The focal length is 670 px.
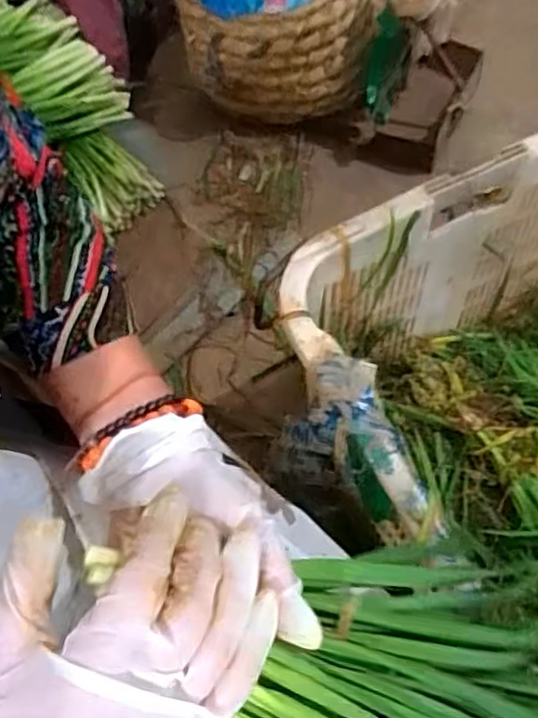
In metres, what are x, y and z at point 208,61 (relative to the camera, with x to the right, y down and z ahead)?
(-0.096, -0.468, 1.128)

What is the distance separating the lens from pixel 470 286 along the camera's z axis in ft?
2.73

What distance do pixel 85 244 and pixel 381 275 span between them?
1.333 feet

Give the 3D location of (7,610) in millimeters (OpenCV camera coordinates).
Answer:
(-97, 95, 244)

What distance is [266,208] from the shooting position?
1120 millimetres

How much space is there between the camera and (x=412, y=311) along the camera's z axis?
2.665ft

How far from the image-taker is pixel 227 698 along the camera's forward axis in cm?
25.9

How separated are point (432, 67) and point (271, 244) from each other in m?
0.44

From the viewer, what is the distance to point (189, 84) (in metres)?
1.22

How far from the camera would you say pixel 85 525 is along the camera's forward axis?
36.3 centimetres

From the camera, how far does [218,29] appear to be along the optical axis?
105.5 cm

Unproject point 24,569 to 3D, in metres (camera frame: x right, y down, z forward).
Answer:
(-0.090, 0.079, 0.243)

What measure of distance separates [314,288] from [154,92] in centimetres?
77.0

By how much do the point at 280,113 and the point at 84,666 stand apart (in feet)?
3.50

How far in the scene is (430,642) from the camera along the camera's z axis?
1.128ft

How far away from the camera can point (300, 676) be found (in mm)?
289
